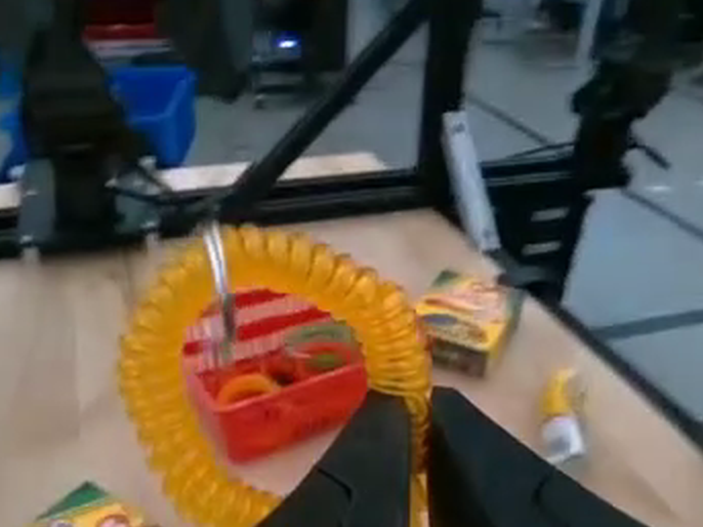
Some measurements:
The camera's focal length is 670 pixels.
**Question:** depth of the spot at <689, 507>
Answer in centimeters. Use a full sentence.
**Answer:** Relative to the camera, the spot at <689, 507> sits at a depth of 38.3 centimeters.

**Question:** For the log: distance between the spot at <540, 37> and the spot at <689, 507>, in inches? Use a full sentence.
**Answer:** The spot at <540, 37> and the spot at <689, 507> are 221.1 inches apart.

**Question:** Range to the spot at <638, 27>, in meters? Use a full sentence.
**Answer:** The spot at <638, 27> is at a depth of 0.729 meters.

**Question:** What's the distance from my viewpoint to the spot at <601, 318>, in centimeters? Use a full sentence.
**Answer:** The spot at <601, 318> lies at roughly 213.4 centimeters from the camera.

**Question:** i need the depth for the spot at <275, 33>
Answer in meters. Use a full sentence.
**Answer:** In camera coordinates, the spot at <275, 33> has a depth of 0.246 meters.

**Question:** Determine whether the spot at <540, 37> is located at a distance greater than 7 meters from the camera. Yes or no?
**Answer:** no

